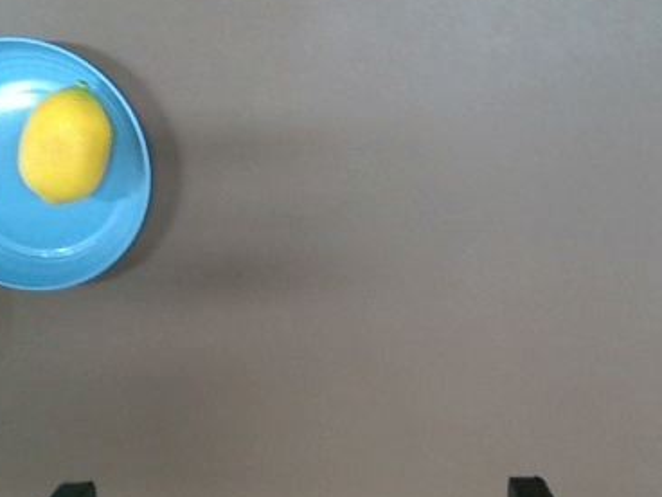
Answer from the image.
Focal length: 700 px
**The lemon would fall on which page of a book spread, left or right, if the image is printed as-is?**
left

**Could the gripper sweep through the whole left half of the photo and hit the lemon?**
yes

